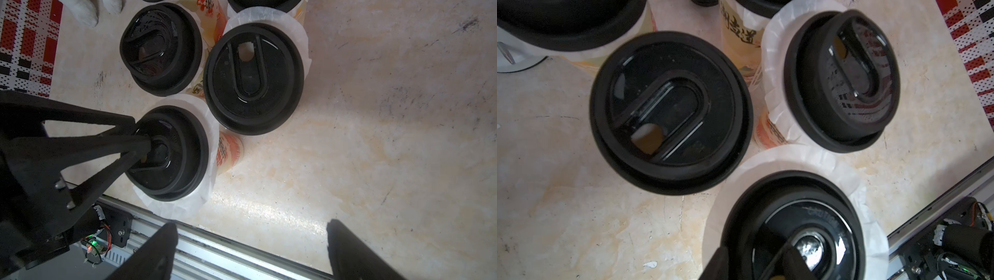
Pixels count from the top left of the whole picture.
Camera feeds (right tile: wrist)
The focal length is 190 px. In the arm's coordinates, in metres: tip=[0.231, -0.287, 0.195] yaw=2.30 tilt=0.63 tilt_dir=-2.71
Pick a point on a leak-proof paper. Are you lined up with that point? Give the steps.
Leak-proof paper: at (802, 159)
Where the gripper would land if lowered vertically: (755, 256)
Error right in the image ≈ 0.034 m
Error up in the image ≈ 0.049 m
Image right, in the arm's axes = (cos(yaw), sin(yaw)) = (cos(2.30), sin(2.30)) = (-0.666, 0.746)
Image up, in the arm's axes = (-sin(yaw), cos(yaw)) = (-0.746, -0.666)
Move = error right * image right + error up * image up = 0.034 * (-0.666, 0.746) + 0.049 * (-0.746, -0.666) = (-0.059, -0.007) m
Target = tip + move = (0.231, -0.287) + (-0.059, -0.007) = (0.172, -0.294) m
Length of the move = sqrt((-0.059)^2 + (-0.007)^2) = 0.059 m
Lined up (within 0.02 m)? 0.059 >= 0.02, so no
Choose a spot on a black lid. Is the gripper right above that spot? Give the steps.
Black lid: at (802, 206)
Where the gripper would land if lowered vertically: (755, 256)
Error right in the image ≈ 0.024 m
Error up in the image ≈ 0.024 m
Image right, in the arm's axes = (cos(yaw), sin(yaw)) = (cos(2.30), sin(2.30)) = (-0.666, 0.746)
Image up, in the arm's axes = (-sin(yaw), cos(yaw)) = (-0.746, -0.666)
Move = error right * image right + error up * image up = 0.024 * (-0.666, 0.746) + 0.024 * (-0.746, -0.666) = (-0.034, 0.002) m
Target = tip + move = (0.231, -0.287) + (-0.034, 0.002) = (0.197, -0.285) m
Length of the move = sqrt((-0.034)^2 + 0.002^2) = 0.034 m
Lined up (within 0.02 m)? 0.034 >= 0.02, so no
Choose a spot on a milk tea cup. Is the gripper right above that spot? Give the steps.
Milk tea cup: at (739, 47)
Where the gripper would land if lowered vertically: (755, 256)
Error right in the image ≈ 0.000 m
Error up in the image ≈ 0.156 m
Image right, in the arm's axes = (cos(yaw), sin(yaw)) = (cos(2.30), sin(2.30)) = (-0.666, 0.746)
Image up, in the arm's axes = (-sin(yaw), cos(yaw)) = (-0.746, -0.666)
Move = error right * image right + error up * image up = 0.000 * (-0.666, 0.746) + 0.156 * (-0.746, -0.666) = (-0.116, -0.104) m
Target = tip + move = (0.231, -0.287) + (-0.116, -0.104) = (0.115, -0.391) m
Length of the move = sqrt((-0.116)^2 + (-0.104)^2) = 0.156 m
Lined up (within 0.02 m)? 0.156 >= 0.02, so no
